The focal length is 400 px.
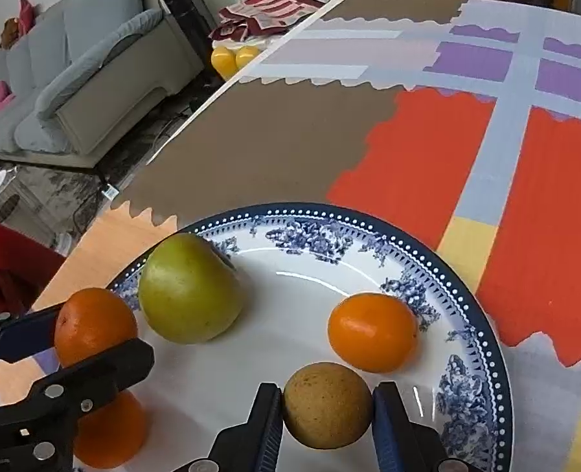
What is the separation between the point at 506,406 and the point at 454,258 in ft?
0.260

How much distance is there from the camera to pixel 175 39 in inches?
69.13

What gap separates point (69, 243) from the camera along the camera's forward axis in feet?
4.531

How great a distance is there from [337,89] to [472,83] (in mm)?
106

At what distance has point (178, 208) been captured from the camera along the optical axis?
260 mm

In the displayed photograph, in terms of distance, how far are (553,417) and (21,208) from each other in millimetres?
1525

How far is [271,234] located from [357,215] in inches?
1.79

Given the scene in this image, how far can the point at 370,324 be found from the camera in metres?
0.138

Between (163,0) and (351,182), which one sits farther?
(163,0)

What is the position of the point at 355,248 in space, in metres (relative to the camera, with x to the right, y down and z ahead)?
(0.030, 0.006, 0.184)

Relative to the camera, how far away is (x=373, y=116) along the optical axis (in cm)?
26.7

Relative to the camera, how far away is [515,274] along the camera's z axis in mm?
162

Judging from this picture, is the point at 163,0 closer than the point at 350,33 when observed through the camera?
No

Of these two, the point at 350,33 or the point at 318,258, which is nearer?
the point at 318,258

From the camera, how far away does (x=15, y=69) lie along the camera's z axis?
2520mm

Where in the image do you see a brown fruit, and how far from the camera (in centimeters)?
[327,406], 9.9 centimeters

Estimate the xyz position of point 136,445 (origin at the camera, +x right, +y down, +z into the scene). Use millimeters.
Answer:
(-68, 87, 145)

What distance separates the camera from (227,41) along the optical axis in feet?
3.819
